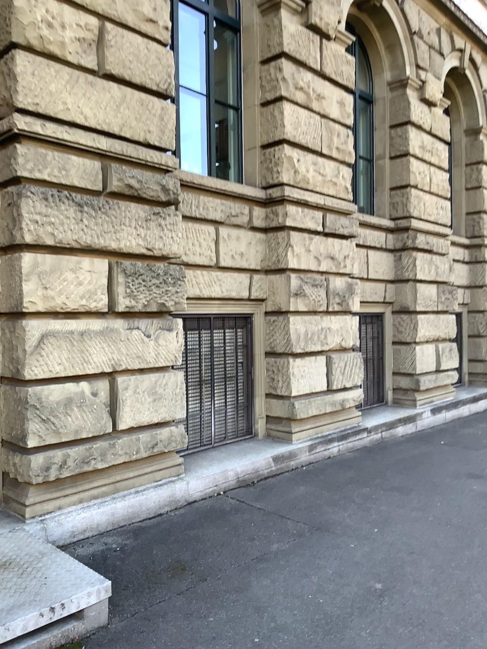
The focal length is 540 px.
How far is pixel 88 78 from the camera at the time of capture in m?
4.47

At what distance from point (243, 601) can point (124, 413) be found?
1.96 meters

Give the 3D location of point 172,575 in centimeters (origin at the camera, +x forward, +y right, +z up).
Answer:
(349, -45, -168)

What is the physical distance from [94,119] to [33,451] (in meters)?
2.72

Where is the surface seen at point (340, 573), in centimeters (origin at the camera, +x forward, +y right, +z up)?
(352, 64, -168)

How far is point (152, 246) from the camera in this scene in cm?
487

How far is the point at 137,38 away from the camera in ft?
15.9

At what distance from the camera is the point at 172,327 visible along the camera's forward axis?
196 inches

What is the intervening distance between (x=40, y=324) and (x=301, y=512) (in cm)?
264

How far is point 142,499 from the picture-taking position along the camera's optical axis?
15.0 ft

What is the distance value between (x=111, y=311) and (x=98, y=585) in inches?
86.6

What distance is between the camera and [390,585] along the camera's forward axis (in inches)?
132

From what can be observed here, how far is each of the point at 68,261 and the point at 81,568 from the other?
225 centimetres

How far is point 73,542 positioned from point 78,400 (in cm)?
106

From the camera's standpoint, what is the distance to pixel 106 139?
4566 millimetres

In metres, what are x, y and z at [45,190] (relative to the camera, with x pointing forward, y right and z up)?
(4.16, -1.52, 0.99)

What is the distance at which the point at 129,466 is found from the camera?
15.1ft

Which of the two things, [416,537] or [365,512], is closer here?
[416,537]

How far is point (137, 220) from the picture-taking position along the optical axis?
476 cm
